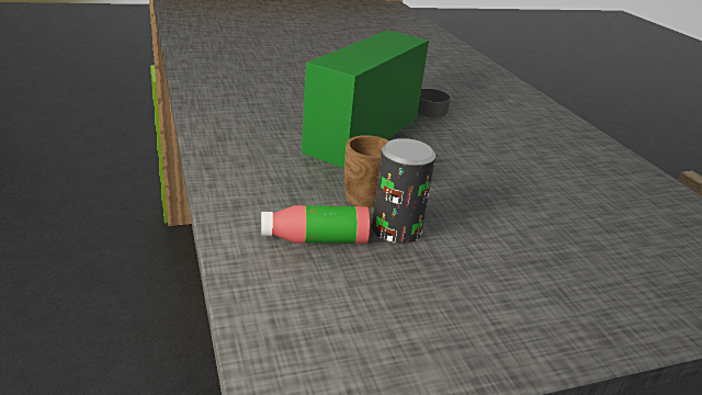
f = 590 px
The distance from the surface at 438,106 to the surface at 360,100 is 28.3 centimetres.
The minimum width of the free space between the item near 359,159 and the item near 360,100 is 5.0 centimetres.
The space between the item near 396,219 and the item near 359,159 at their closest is 2.5 centimetres.
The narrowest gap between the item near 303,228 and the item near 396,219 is 1.2 centimetres.
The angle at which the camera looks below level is 31°.
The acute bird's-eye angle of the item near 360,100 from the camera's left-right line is 59°.
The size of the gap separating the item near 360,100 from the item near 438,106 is 2.3 centimetres.
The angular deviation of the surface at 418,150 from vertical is 90°.
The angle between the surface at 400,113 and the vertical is 0°.
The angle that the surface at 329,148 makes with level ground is 90°.
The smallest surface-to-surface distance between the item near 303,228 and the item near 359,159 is 5.3 centimetres.
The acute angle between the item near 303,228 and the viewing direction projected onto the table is 80°.
